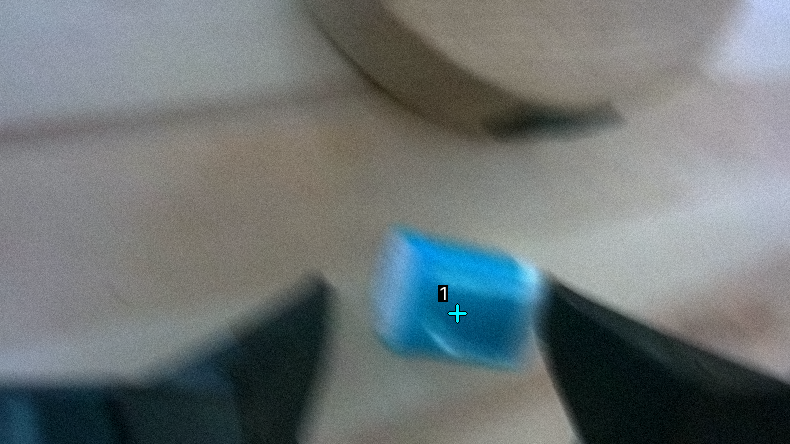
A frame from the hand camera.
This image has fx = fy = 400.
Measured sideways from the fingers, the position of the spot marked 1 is 0.3 centimeters to the right.
